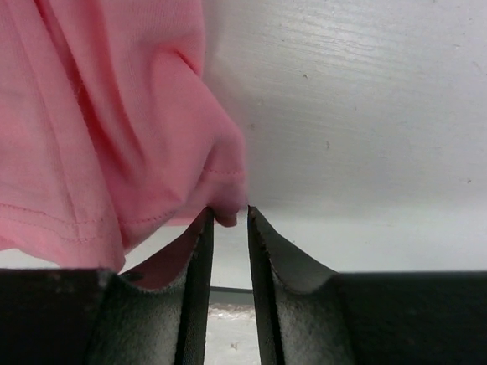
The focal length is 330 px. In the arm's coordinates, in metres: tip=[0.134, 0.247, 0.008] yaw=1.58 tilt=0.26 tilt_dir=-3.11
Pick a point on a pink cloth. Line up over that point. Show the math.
Pink cloth: at (96, 135)
Where the gripper would land: (231, 205)
Gap right in the picture: about -0.052 m
Gap up in the picture: about 0.039 m
Picture right, in the arm's axes = (cos(yaw), sin(yaw)) = (cos(1.58), sin(1.58)) = (-0.009, 1.000)
Picture up, in the arm's axes = (-sin(yaw), cos(yaw)) = (-1.000, -0.009)
Move = gap right * picture right + gap up * picture up = -0.052 * (-0.009, 1.000) + 0.039 * (-1.000, -0.009) = (-0.039, -0.052) m
Target = tip + move = (0.134, 0.247) + (-0.039, -0.052) = (0.095, 0.195) m
Distance to move = sqrt((-0.039)^2 + (-0.052)^2) = 0.065 m
Already lined up (within 0.02 m)? 0.065 >= 0.02, so no
